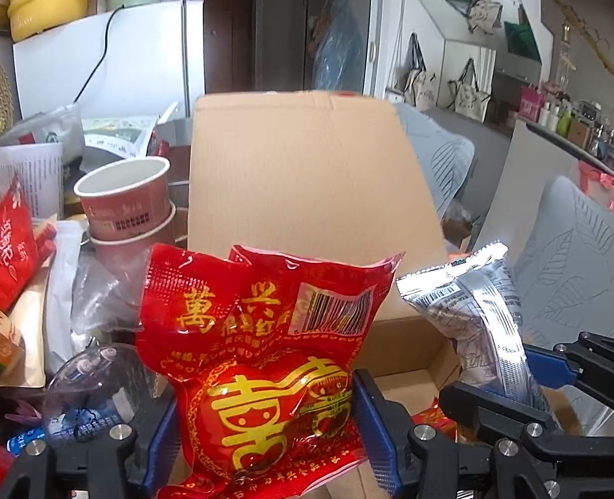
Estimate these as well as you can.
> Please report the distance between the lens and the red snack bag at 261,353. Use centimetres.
I'd estimate 9.0 cm.
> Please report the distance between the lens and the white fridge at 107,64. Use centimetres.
I'd estimate 52.7 cm.
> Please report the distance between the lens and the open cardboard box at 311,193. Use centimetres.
I'd estimate 25.7 cm.
